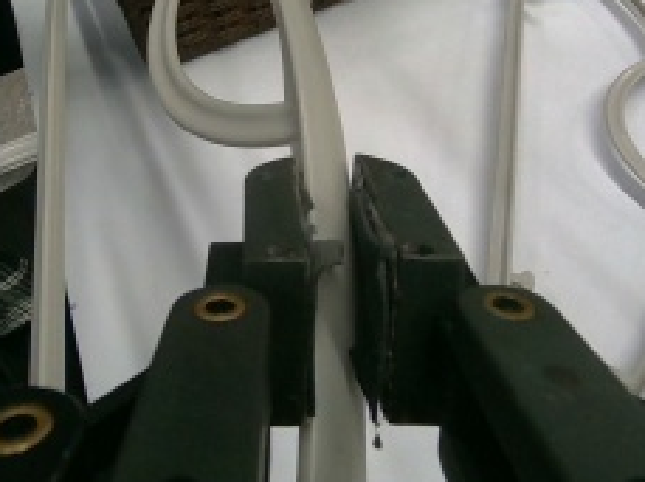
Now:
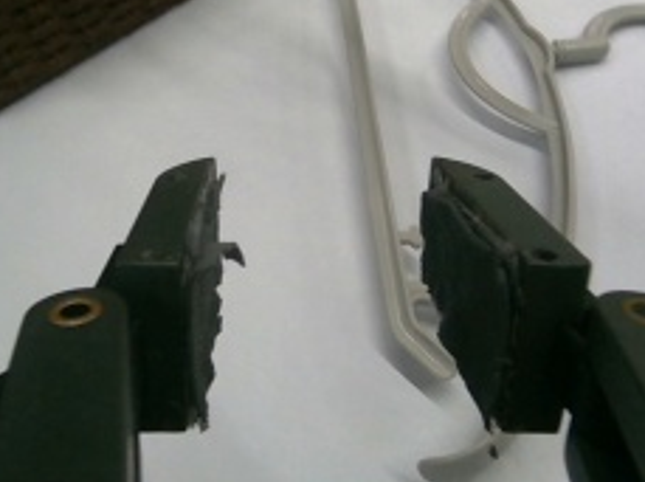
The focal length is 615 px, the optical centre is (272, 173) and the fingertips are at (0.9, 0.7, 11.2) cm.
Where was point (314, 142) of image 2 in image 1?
[448, 166]
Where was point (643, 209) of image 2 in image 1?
out of view
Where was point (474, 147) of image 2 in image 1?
[608, 210]
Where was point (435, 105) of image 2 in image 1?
[577, 158]
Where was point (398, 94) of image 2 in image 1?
[542, 138]
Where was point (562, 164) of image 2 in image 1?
out of view
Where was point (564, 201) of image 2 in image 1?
out of view
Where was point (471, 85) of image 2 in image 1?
[619, 147]
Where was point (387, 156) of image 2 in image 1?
[517, 197]
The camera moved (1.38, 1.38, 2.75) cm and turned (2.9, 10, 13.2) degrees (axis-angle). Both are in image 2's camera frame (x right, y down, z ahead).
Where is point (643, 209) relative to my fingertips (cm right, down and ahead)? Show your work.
Same point in image 1: out of view, so can't triangulate
Estimated depth ≈ 26.0 cm
Right of the camera ≈ 15.9 cm
Down from the camera ≈ 1.5 cm
From the fingertips = (right, down, depth) - fingertips = (15.9, 1.5, 26.0) - (0.9, 0.7, 11.2) = (15.0, 0.8, 14.8) cm
Would closing now pinch that exact spot? no
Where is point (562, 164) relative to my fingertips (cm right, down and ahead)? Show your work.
Same point in image 1: out of view, so can't triangulate
Estimated depth ≈ 27.9 cm
Right of the camera ≈ 13.3 cm
Down from the camera ≈ -0.5 cm
From the fingertips = (right, down, depth) - fingertips = (13.3, -0.5, 27.9) - (0.9, 0.7, 11.2) = (12.4, -1.2, 16.7) cm
Would closing now pinch that exact spot? no
